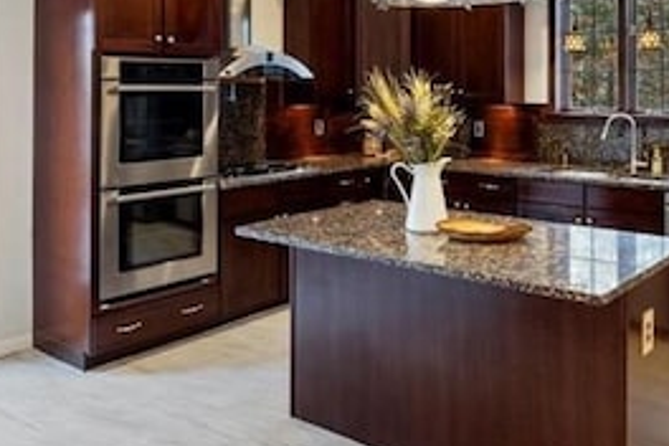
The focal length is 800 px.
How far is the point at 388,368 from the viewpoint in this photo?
3.34 metres

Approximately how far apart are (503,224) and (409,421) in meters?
0.88

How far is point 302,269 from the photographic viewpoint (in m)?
3.61

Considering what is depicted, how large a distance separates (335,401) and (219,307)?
166cm

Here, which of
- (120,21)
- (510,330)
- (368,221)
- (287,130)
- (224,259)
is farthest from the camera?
(287,130)

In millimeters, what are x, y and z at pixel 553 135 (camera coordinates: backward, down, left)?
(-5950, -672, -1670)

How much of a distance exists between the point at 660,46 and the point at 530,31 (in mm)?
954

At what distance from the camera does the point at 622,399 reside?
8.73ft

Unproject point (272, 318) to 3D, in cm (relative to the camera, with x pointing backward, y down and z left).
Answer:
(-533, 59, 39)

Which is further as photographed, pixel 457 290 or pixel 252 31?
pixel 252 31

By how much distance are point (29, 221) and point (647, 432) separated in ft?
11.3

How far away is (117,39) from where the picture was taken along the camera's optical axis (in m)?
4.19

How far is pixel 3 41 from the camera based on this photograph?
4382mm

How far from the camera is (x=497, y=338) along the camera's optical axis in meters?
2.98

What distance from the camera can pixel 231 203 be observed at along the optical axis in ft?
16.4

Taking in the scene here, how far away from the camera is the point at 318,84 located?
20.0ft

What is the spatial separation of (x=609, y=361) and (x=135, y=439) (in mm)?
2028

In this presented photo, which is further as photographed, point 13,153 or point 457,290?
point 13,153

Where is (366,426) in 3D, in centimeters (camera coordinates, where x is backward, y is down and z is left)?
(-347, 83, -14)

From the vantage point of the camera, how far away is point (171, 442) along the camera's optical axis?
3.56 meters

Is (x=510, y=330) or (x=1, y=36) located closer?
(x=510, y=330)

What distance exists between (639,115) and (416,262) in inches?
128

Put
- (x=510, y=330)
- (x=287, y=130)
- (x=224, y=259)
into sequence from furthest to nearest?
(x=287, y=130), (x=224, y=259), (x=510, y=330)
